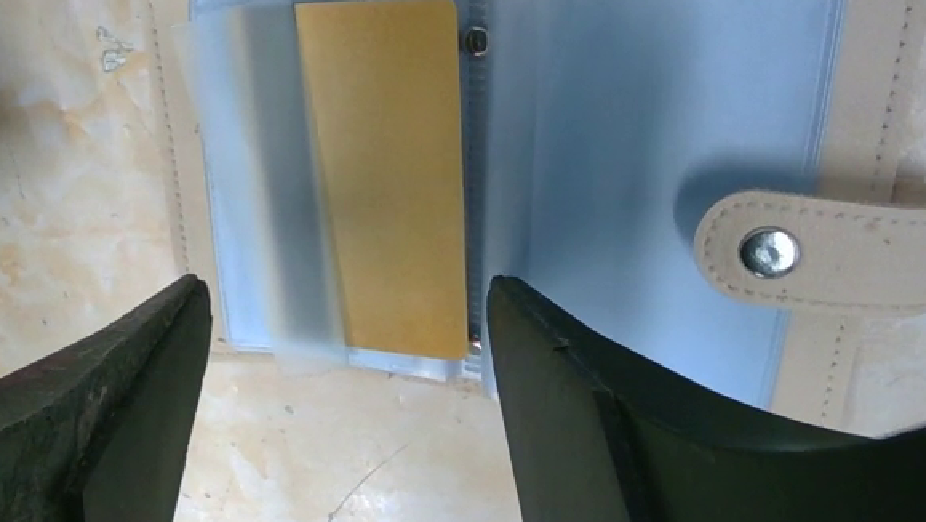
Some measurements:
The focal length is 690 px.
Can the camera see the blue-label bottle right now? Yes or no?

no

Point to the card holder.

<651, 125>

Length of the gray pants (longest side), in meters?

no gray pants in this image

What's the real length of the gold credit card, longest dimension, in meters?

0.085

